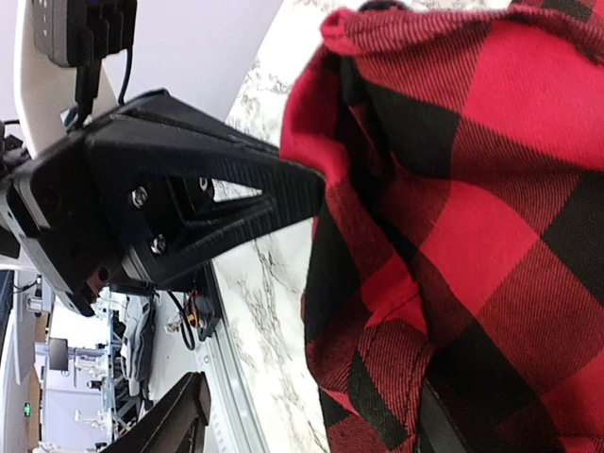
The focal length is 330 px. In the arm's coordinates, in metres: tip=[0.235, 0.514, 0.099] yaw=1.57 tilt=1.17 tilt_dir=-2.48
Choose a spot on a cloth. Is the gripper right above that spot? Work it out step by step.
Cloth: at (449, 127)
Going straight down, the gripper lands at: (337, 383)
Offset right in the picture ≈ 0.059 m
Offset up in the picture ≈ 0.065 m
Picture right, in the arm's axes = (cos(yaw), sin(yaw)) = (cos(1.57), sin(1.57)) = (0.001, 1.000)
Picture up, in the arm's axes = (-sin(yaw), cos(yaw)) = (-1.000, 0.001)
Move = offset right * picture right + offset up * picture up = 0.059 * (0.001, 1.000) + 0.065 * (-1.000, 0.001) = (-0.065, 0.059) m
Target = tip + move = (0.235, 0.514) + (-0.065, 0.059) = (0.170, 0.573) m
Length of the move = sqrt((-0.065)^2 + 0.059^2) = 0.088 m
Lined up (within 0.02 m)? 0.088 >= 0.02, so no
